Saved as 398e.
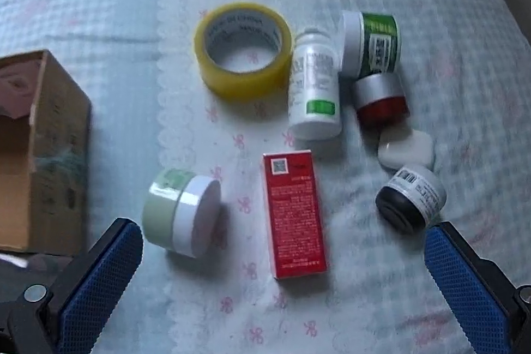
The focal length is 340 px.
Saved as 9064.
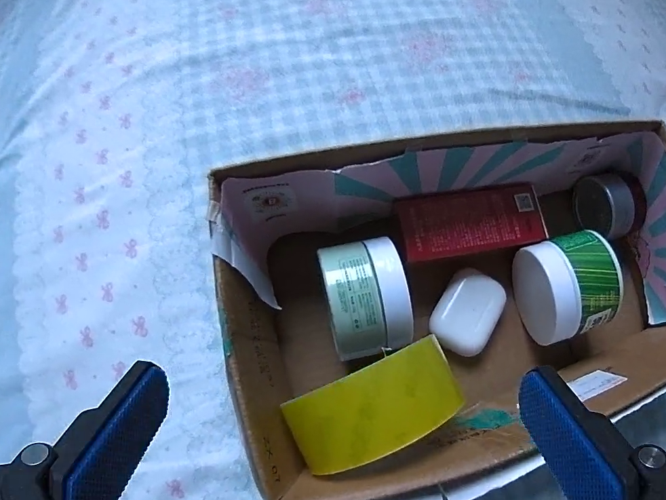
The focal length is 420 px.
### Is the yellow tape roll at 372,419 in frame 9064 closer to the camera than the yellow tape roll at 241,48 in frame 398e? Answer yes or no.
yes

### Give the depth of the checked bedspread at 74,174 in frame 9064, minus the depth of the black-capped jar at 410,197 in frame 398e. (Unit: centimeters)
4.4

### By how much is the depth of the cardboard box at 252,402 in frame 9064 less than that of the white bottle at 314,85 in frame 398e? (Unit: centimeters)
11.0

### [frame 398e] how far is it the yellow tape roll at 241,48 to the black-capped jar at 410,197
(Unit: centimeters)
22.1

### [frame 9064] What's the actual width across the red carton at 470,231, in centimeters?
4.2

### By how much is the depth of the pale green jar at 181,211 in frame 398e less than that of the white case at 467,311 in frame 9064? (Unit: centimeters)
3.7

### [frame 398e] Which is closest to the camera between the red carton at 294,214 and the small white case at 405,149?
red carton

